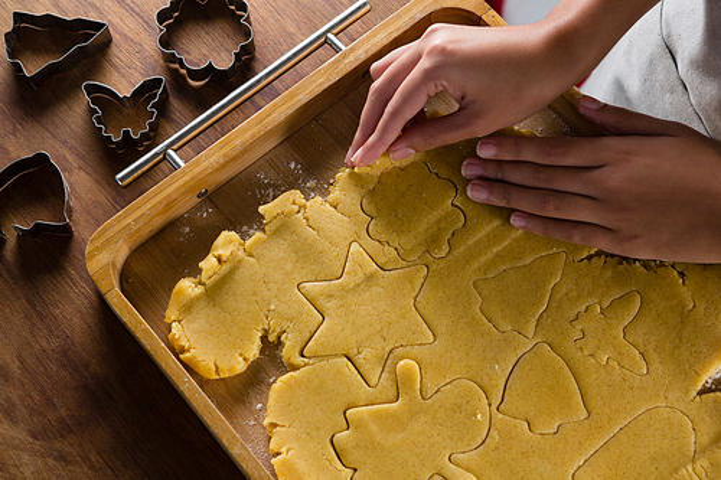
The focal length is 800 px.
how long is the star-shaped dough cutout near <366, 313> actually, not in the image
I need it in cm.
Judging from the image, the star-shaped dough cutout near <366, 313> is about 7.9 centimeters long.

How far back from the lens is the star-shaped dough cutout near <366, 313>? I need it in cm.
The depth of the star-shaped dough cutout near <366, 313> is 43.4 centimeters.

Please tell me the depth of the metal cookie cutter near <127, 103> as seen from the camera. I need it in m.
In camera coordinates, the metal cookie cutter near <127, 103> has a depth of 0.473 meters.

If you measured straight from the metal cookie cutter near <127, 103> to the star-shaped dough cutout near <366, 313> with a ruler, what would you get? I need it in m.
The metal cookie cutter near <127, 103> and the star-shaped dough cutout near <366, 313> sit about 0.191 meters from each other.

